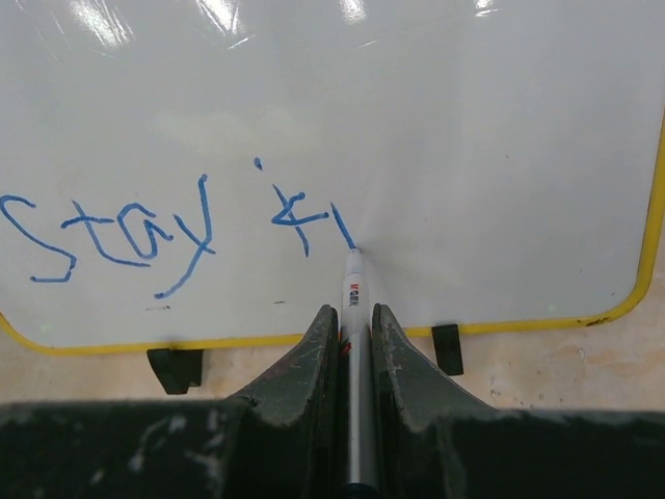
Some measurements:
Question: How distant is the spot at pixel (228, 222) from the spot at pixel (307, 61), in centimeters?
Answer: 8.4 centimeters

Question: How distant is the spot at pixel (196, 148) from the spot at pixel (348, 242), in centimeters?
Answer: 7.8 centimeters

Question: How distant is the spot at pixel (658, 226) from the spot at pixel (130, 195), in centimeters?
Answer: 23.7 centimeters

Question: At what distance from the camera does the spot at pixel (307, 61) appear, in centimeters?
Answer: 17.0 centimeters

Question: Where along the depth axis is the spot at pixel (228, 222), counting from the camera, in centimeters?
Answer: 21.6 centimeters

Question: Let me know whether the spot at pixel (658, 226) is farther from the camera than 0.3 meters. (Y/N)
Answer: N

